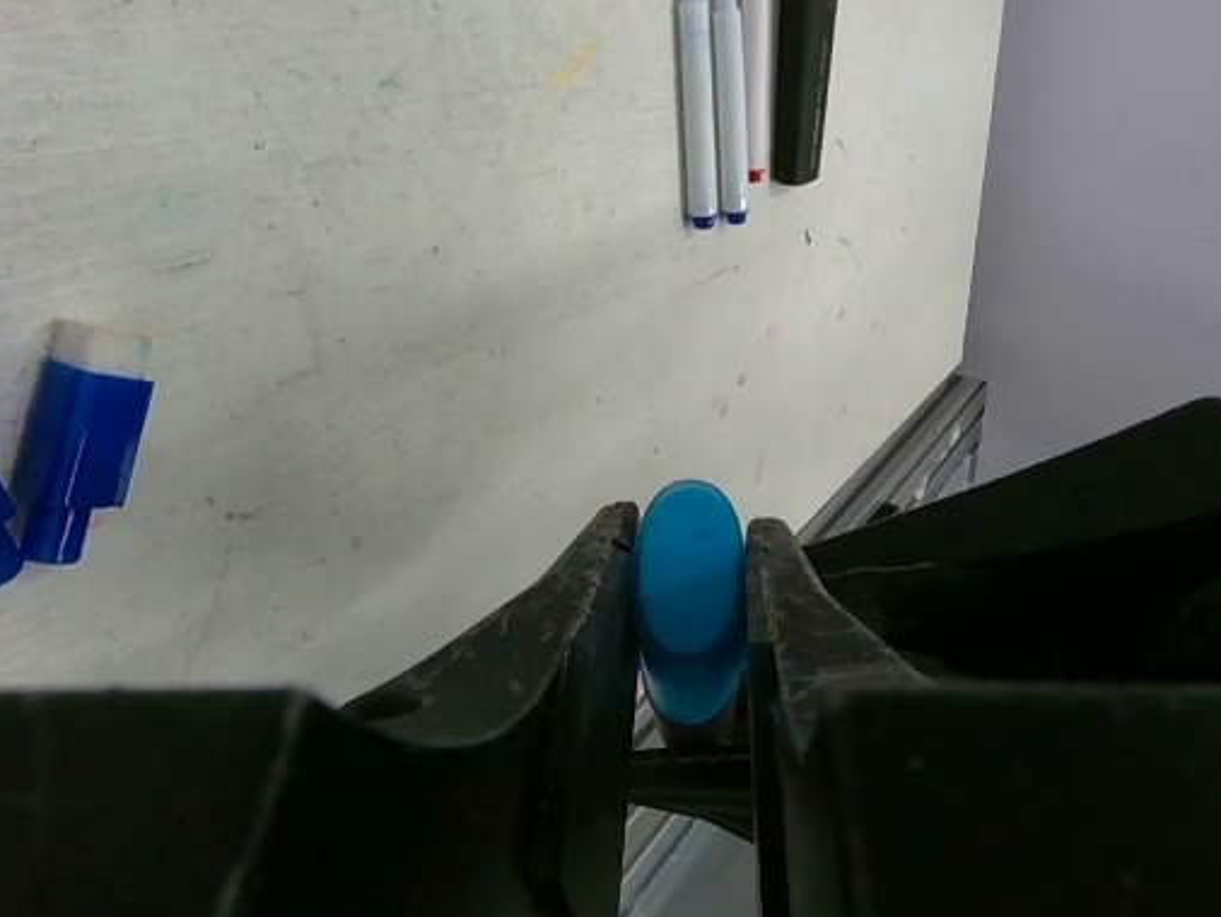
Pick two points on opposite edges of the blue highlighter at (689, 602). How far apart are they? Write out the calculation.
Physical size ≈ 1.2 cm
Edges: (635, 604), (741, 601)
Size in pixels = sqrt((741 - 635)^2 + (604 - 601)^2) = 106 px
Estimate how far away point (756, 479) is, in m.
0.42
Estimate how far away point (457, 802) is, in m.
0.05
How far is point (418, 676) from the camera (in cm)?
8.2
